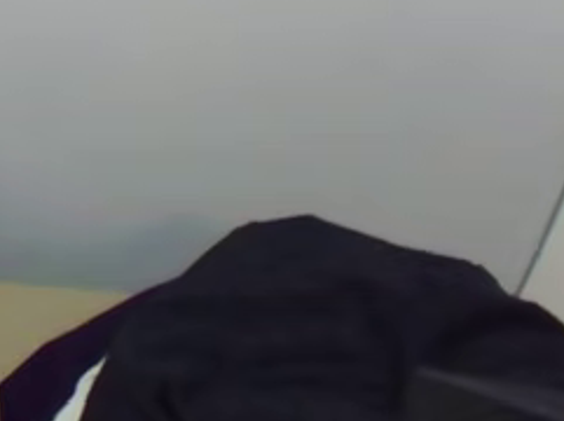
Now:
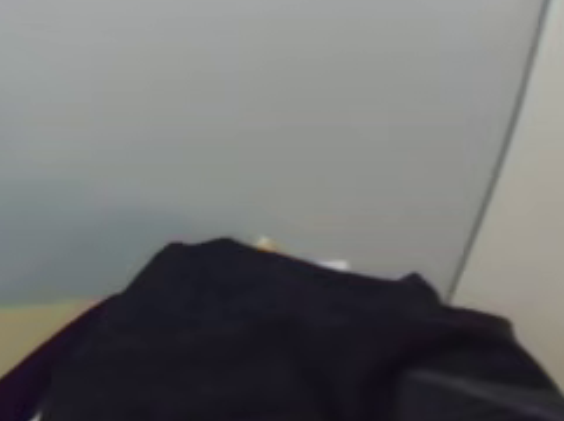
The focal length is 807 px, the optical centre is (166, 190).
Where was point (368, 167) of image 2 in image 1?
[421, 213]
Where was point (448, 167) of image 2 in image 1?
[495, 226]
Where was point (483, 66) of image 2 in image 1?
[539, 131]
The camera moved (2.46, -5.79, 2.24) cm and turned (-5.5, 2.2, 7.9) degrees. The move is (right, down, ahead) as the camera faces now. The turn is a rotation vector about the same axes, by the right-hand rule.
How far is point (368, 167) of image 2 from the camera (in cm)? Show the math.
In image 1: (421, 213)
Lens distortion: too large to triangulate
Depth by eye ~ 70.1 cm
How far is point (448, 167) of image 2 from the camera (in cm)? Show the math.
In image 1: (495, 226)
Lens distortion: too large to triangulate
Depth by eye ~ 73.5 cm
